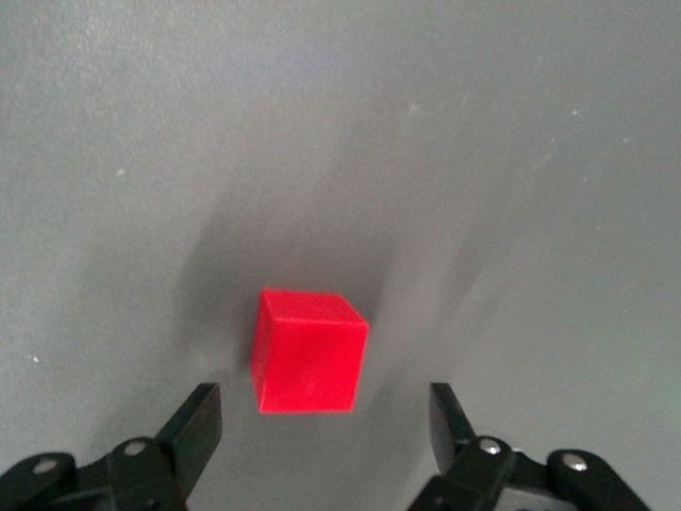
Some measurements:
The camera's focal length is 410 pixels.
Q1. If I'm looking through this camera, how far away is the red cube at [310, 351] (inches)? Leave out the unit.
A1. 5.2

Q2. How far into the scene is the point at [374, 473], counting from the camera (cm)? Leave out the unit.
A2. 19.1

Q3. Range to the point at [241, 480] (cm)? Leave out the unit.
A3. 17.0

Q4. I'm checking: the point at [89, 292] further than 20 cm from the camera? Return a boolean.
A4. False

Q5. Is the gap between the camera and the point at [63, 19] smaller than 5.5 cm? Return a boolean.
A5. False

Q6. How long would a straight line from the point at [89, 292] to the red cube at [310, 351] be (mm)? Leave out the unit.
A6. 78

